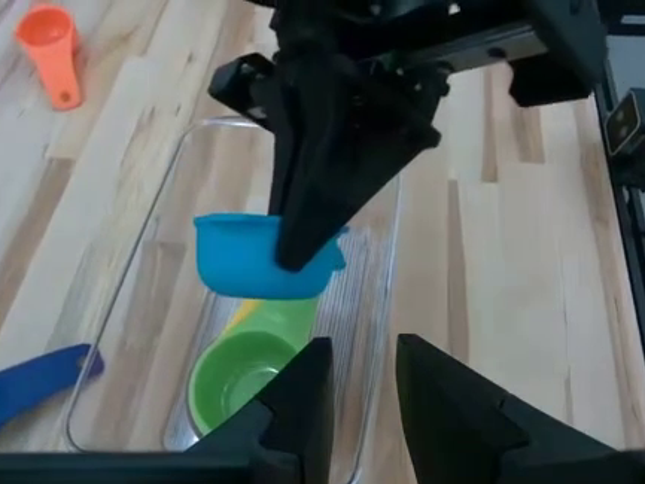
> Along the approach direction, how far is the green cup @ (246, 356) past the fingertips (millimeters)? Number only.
193
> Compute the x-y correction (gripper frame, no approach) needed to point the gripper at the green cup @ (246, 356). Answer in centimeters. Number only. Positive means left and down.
[+6.0, +11.0]
